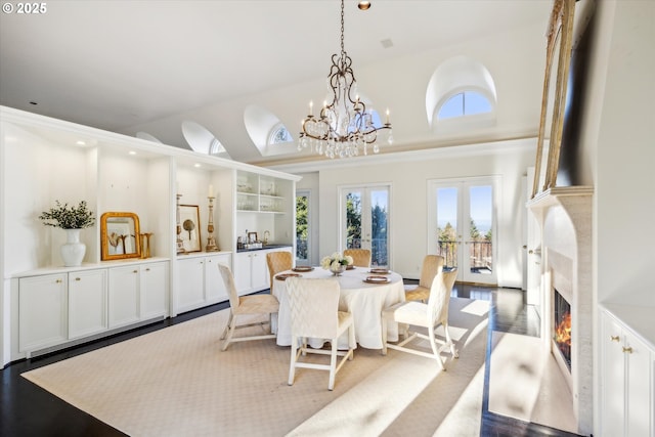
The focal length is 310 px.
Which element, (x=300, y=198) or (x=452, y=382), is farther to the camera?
(x=300, y=198)

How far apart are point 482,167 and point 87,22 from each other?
683 centimetres

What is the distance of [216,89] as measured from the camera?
6320mm

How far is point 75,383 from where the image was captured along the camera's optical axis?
103 inches

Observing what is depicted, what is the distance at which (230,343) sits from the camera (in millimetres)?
3475

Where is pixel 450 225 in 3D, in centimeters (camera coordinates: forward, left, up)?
(678, -266, -15)

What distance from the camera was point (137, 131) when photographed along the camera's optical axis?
8.84 meters

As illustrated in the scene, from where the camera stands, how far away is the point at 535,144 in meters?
5.79

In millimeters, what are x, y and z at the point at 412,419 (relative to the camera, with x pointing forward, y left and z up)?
(2131, -580, -1361)

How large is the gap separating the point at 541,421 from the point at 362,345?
1.49m

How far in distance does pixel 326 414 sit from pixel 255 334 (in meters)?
1.84

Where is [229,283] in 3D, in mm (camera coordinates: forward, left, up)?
(3240, 1008, -676)

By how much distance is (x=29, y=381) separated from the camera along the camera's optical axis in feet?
8.71

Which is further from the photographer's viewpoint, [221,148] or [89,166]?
[221,148]

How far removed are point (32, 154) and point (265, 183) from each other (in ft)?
12.7

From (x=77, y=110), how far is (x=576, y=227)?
9113 mm

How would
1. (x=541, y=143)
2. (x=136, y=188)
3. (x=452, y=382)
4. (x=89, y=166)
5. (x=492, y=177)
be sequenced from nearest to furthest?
(x=452, y=382) → (x=541, y=143) → (x=89, y=166) → (x=136, y=188) → (x=492, y=177)

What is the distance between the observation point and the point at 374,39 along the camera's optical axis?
4.65 m

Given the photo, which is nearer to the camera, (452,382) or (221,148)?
(452,382)

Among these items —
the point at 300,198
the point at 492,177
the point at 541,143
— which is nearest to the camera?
the point at 541,143

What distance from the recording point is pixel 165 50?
15.7 ft

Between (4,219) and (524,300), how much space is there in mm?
6849

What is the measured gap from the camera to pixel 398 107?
6305 mm
